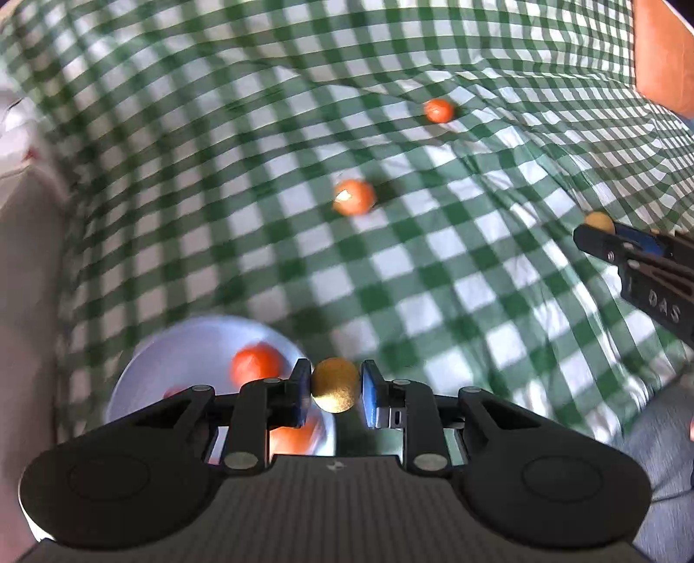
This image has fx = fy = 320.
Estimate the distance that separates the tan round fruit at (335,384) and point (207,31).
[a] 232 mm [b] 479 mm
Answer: b
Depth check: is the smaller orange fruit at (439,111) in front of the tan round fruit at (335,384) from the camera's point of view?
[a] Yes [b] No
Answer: b
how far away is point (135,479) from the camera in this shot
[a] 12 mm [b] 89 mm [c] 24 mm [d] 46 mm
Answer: d
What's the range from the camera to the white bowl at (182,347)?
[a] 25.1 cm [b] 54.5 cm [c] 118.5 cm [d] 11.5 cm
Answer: a
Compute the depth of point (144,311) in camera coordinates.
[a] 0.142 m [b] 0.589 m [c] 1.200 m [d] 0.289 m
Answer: d
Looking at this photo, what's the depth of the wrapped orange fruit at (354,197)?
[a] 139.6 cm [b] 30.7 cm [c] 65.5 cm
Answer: b
